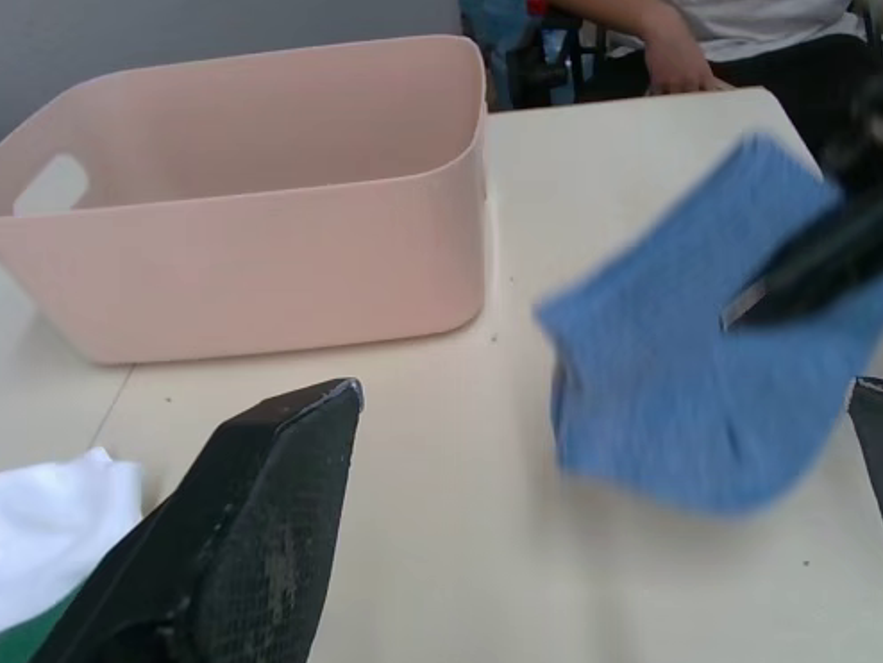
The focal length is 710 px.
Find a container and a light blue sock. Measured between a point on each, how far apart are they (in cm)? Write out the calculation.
Container: at (281, 199), depth ≈ 28.9 cm
Light blue sock: at (678, 411), depth ≈ 22.9 cm
Offset across the image ≈ 17.1 cm
Depth offset = 28.9 − 22.9 = 6.0 cm
Distance = √(offset across the image² + depth offset²) = √(17.1² + 6.0²) = 18.1 cm
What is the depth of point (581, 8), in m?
0.90
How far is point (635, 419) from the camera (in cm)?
23.1
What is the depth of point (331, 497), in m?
0.09
